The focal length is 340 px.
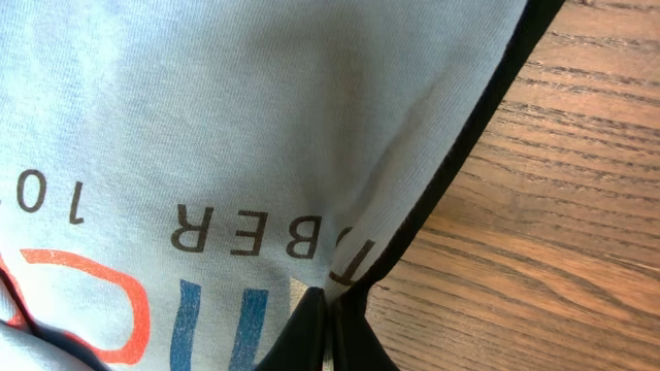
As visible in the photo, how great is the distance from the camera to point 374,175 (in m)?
0.099

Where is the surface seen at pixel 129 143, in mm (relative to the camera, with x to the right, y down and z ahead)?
(-58, -12, 96)

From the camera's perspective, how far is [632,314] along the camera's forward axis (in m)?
0.105

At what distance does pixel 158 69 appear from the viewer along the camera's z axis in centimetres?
9.1

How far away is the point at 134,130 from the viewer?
95 millimetres

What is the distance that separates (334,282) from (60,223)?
0.292 ft

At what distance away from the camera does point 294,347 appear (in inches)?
2.42

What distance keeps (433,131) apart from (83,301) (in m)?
0.131

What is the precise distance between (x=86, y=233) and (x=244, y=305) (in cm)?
5.5

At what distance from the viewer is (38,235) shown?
109mm

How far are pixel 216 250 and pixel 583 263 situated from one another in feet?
0.377

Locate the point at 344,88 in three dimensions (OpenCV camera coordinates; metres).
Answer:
(0.004, -0.027, 0.091)

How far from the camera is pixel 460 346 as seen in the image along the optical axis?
12.3 cm

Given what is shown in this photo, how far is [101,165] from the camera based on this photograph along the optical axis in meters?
0.098

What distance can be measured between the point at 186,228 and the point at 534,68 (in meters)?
0.111

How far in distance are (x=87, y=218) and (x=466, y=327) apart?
0.435 feet

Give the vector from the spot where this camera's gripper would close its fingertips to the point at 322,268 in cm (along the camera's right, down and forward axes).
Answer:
(-0.2, -0.8, 1.2)

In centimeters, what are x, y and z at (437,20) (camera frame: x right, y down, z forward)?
(2.8, -4.4, 8.7)

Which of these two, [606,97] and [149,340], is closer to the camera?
[606,97]

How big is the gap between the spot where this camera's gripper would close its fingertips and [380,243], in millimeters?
24

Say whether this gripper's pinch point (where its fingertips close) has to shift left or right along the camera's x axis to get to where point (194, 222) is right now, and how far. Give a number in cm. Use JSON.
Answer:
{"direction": "left", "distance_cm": 4.0}

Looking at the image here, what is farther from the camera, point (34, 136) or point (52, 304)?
point (52, 304)

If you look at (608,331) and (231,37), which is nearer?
(231,37)

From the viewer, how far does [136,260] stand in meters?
0.106

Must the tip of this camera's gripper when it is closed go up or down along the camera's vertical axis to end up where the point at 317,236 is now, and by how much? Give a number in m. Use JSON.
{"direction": "up", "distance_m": 0.018}
